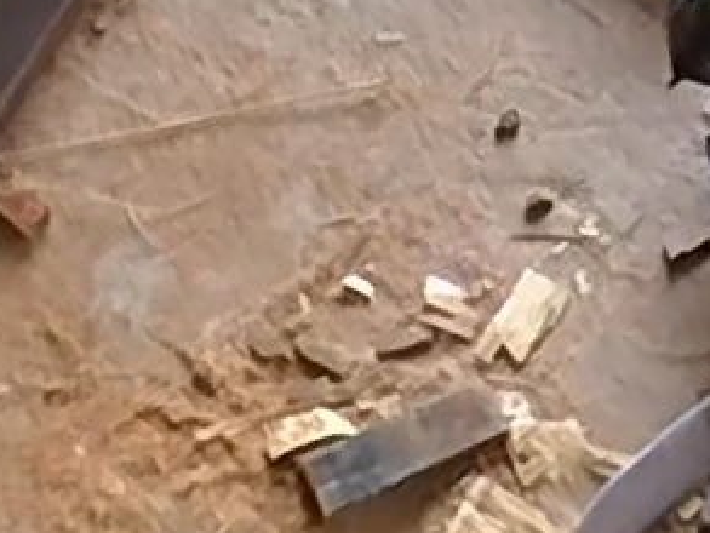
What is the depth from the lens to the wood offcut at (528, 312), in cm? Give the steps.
Edge pixels: (552, 279), (503, 356)
True span across the line of sight ≈ 5.3 cm
Apparent span = √((552 - 503)² + (356 - 279)²) = 91 px
Focal length ≈ 1410 px
Distance from the camera = focal length · true span / apparent span = 1410 · 5.3 / 91 = 82.1 cm
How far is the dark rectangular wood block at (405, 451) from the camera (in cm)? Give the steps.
Edge pixels: (306, 489), (504, 401)
True span across the line of sight ≈ 11.9 cm
Apparent span = √((504 - 306)² + (489 - 401)²) = 217 px
Distance from the camera = focal length · true span / apparent span = 1410 · 11.9 / 217 = 77.3 cm
